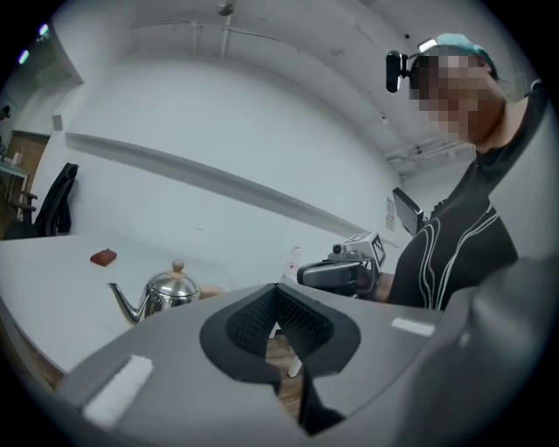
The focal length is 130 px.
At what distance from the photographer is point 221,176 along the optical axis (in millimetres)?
1123

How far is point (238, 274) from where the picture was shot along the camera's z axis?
1.143 m

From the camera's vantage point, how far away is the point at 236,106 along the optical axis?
1.048 m

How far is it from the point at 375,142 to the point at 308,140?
1.662 m

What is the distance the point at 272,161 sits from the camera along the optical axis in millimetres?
1159

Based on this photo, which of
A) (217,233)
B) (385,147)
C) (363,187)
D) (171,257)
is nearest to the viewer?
(171,257)

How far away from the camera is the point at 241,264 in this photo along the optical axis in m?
1.163

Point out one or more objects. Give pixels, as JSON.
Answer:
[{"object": "kettle", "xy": [166, 292]}]

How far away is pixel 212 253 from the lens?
107.5 cm

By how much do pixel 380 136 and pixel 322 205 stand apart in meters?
1.934

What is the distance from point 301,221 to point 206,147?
1.168 metres

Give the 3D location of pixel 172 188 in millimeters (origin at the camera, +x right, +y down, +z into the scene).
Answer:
(-959, -301, 970)

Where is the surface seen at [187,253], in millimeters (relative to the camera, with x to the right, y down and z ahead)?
(-802, 279, 993)

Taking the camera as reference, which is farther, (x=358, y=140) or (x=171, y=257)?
(x=358, y=140)

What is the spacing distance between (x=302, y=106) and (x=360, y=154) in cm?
112.0

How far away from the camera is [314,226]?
58.49 inches

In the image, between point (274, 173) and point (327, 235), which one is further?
point (327, 235)

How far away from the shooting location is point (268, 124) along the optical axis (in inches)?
46.07
